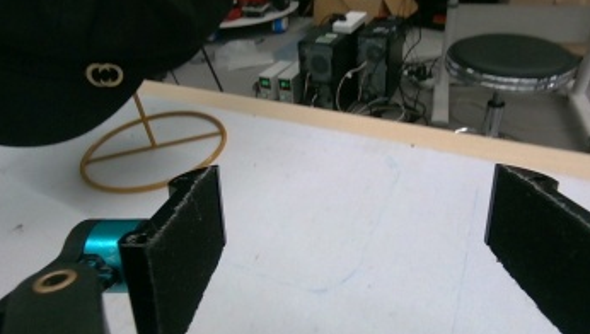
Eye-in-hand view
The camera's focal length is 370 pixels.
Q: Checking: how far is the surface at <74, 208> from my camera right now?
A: 35.9 centimeters
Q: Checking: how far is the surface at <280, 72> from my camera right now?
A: 187.1 centimeters
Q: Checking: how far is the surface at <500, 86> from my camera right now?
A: 88.3 centimeters
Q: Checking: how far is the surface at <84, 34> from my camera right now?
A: 25.9 centimeters
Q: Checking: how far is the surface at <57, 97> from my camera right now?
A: 27.3 centimeters
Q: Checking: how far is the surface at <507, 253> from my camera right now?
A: 9.1 centimeters
